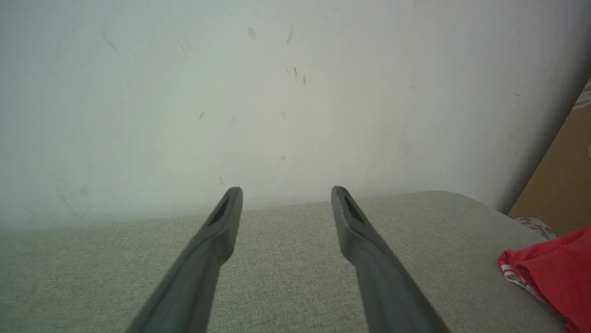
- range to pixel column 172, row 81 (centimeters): 36.0
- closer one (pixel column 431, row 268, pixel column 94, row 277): pixel column 94, row 277
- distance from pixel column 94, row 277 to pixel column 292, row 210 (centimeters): 25.6
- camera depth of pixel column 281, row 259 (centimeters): 25.9
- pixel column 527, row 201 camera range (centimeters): 76.7
